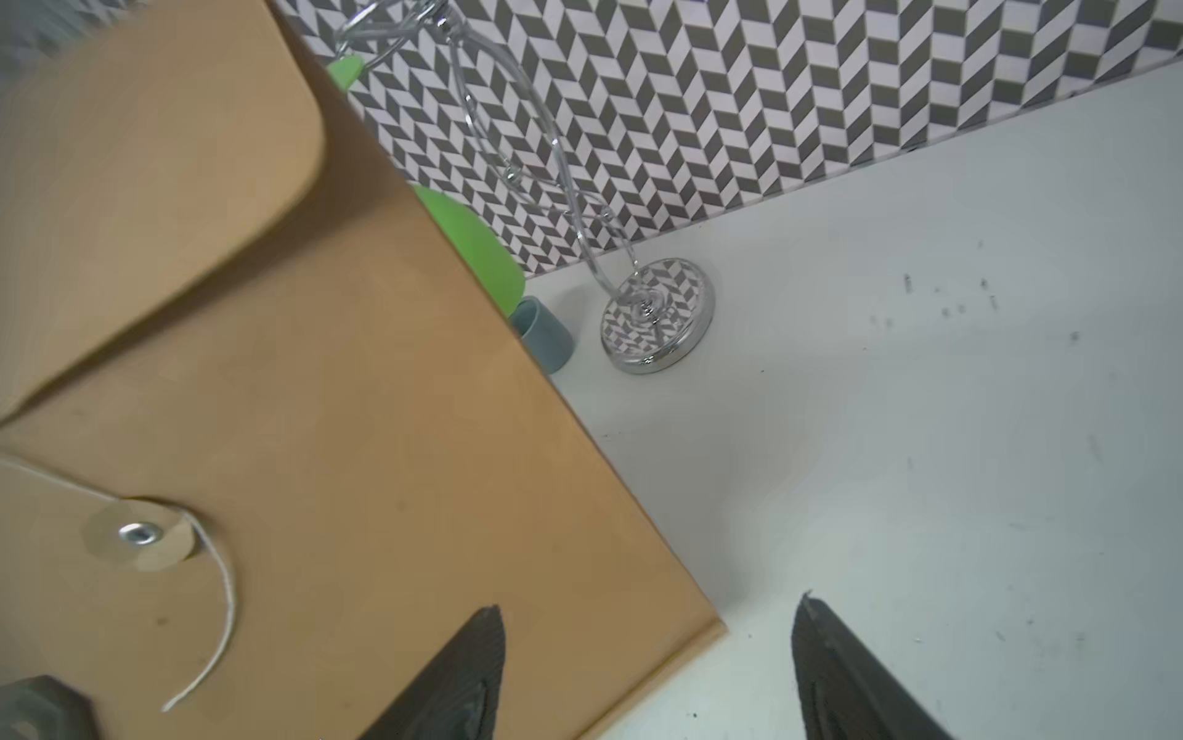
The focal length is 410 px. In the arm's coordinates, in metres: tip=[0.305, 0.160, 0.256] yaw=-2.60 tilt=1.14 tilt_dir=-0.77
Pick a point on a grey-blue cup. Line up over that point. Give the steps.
Grey-blue cup: pixel (540, 317)
Where the gripper would land: (804, 671)
Offset right in the image: about -0.216 m
Offset up in the image: about 0.342 m
Image right, in the arm's axes = (cos(yaw), sin(yaw)) = (cos(-2.60), sin(-2.60)) = (-0.857, -0.516)
Image up, in the arm's axes = (-sin(yaw), cos(yaw)) = (0.516, -0.857)
Move = offset right * image right + offset up * image up = -0.216 * (-0.857, -0.516) + 0.342 * (0.516, -0.857) = (0.362, -0.182) m
Goal = tip + move = (0.305, 0.160) + (0.362, -0.182) = (0.667, -0.022) m
Distance to move = sqrt(0.362^2 + (-0.182)^2) = 0.405 m
Lined up before the move (within 0.02 m)? 0.405 >= 0.02, so no
